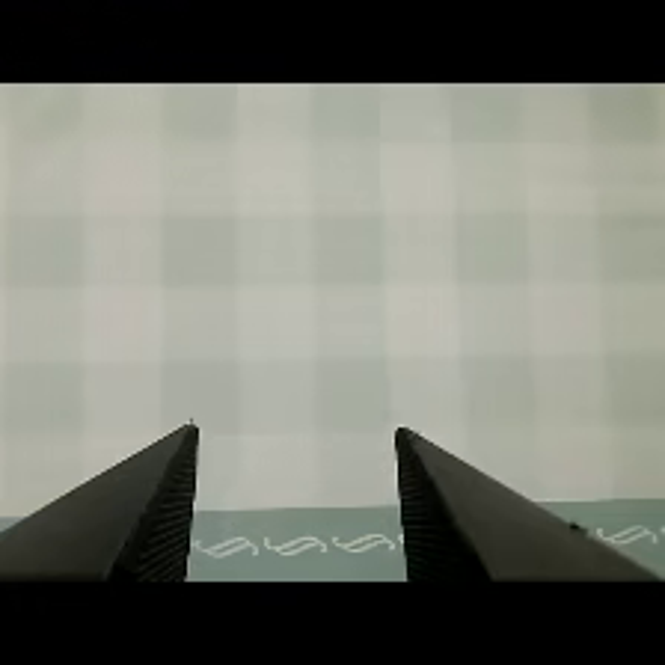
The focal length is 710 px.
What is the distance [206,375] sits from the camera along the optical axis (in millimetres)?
368

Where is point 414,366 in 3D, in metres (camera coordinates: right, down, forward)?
(0.055, 0.012, 0.375)

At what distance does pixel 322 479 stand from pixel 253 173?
165 millimetres

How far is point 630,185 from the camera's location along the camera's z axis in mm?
391

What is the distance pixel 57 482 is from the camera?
1.173 ft

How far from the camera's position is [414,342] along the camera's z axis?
0.376 metres

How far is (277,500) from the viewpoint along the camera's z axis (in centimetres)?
36.3

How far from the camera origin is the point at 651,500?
0.375m

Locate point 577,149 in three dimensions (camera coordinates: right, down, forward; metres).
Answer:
(0.147, -0.107, 0.391)

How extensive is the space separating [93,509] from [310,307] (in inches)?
11.57

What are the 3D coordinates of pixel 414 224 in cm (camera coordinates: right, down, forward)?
(5.6, -6.4, 38.2)

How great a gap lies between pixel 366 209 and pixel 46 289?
0.173 meters

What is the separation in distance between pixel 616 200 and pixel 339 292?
161 mm

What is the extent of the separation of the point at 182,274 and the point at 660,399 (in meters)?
0.262

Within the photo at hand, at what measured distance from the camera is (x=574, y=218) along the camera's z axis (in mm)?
387

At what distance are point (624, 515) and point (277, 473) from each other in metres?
0.183

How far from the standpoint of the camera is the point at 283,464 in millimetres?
365

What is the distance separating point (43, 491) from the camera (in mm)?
357
